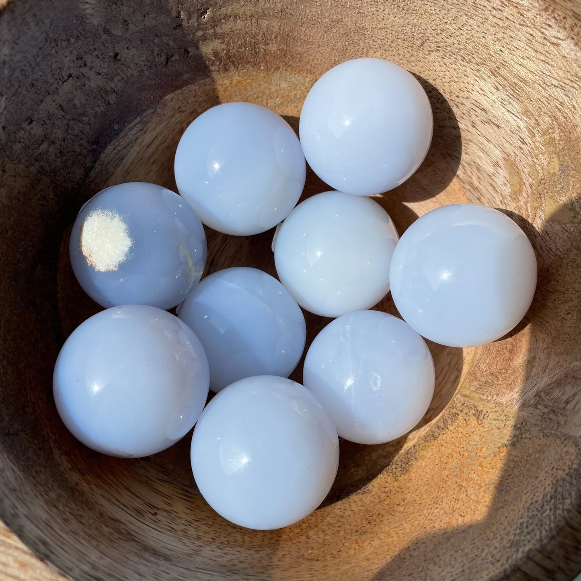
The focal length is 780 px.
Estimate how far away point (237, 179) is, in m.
0.128
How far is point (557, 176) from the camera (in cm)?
12.3
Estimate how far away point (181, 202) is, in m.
0.132
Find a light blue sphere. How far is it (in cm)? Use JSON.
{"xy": [130, 381], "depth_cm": 11.7}
